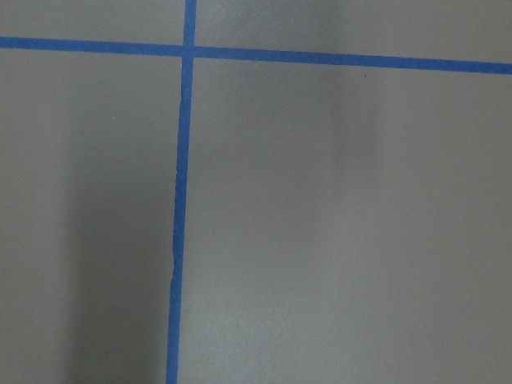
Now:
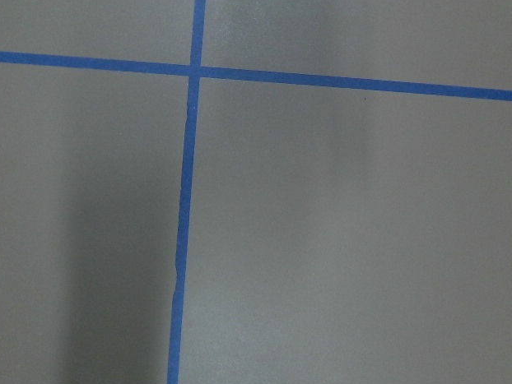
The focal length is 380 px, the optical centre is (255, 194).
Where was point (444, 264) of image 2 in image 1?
[450, 246]
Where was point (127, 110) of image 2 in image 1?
[119, 93]
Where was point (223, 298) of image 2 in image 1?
[222, 284]
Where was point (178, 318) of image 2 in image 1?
[176, 305]
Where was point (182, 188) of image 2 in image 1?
[178, 173]
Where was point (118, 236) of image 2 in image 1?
[113, 222]
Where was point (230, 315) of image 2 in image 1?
[229, 301]
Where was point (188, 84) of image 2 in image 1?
[182, 65]
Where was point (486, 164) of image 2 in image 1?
[494, 142]
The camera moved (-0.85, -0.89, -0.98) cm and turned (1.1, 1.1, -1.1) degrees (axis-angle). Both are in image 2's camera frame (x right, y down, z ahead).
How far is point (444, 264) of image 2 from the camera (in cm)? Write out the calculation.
Same point in image 1: (450, 246)
Lens distortion: small
Corrected for the turn = (450, 246) rotated by (-1.1, -1.1, 1.1) degrees = (440, 257)
Shift in y = 257 − 264 = -7 px, too small to triangulate
Depth ≈ 35.6 cm
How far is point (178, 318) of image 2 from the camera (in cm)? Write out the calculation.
Same point in image 1: (176, 305)
Lens distortion: small
Corrected for the turn = (176, 305) rotated by (-1.1, -1.1, 1.1) degrees = (166, 312)
Shift in x = 166 − 178 = -12 px
Pixels from centre = 166 − 255 = -89 px
Depth = (focal length × move right − pixels from centre × move ahead) / shift = (380 × (-0.85) − (-89) × (-0.98)) / (-12) = (-323 − 87.22) / (-12) = -410.22 / (-12) = 34.2 cm
